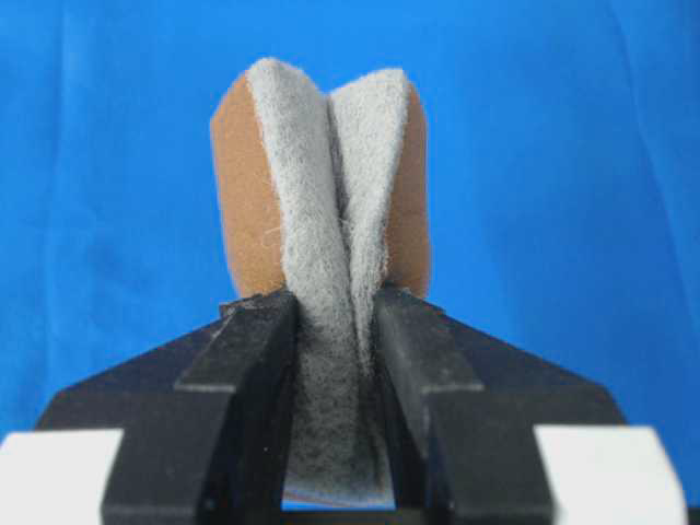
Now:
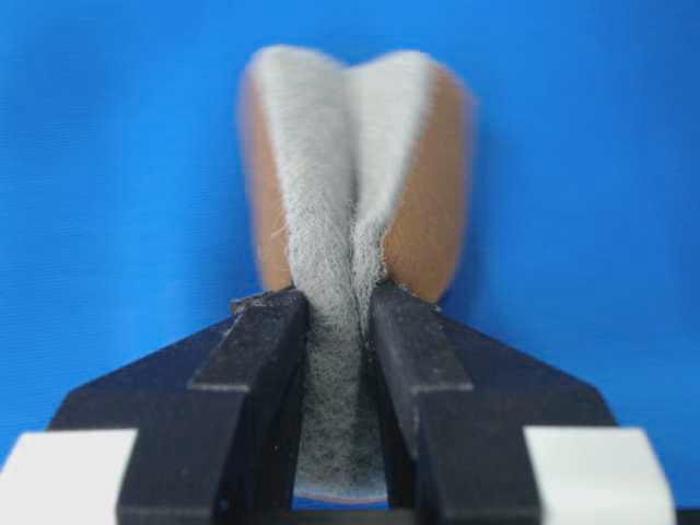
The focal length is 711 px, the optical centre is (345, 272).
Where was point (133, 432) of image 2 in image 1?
on the gripper
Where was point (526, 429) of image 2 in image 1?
on the gripper
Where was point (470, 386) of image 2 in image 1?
on the gripper
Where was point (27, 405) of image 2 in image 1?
out of view
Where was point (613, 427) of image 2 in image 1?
on the gripper
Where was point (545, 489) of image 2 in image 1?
on the gripper
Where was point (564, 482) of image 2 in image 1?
on the gripper
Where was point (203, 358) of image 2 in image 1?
on the gripper
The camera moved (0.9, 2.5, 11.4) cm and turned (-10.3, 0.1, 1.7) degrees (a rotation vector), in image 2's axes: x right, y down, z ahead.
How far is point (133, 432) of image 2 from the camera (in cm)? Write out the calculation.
In image 1: it moves with the camera, so can't triangulate
Depth ≈ 7.2 cm
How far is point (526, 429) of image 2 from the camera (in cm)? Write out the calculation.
In image 1: it moves with the camera, so can't triangulate
Depth ≈ 7.3 cm
